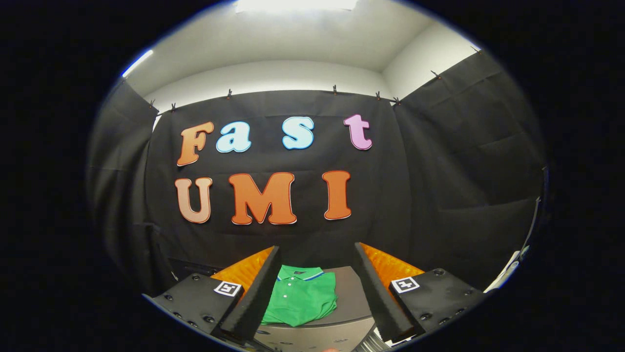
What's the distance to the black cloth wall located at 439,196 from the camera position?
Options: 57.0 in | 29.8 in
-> 29.8 in
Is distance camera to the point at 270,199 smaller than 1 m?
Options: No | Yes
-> Yes
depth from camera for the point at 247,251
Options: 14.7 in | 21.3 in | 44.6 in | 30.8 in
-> 30.8 in
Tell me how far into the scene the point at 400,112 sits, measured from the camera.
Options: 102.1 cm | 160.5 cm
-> 102.1 cm
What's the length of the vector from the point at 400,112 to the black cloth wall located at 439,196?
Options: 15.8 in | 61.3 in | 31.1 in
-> 31.1 in
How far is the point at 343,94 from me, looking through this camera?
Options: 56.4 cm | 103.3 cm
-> 103.3 cm
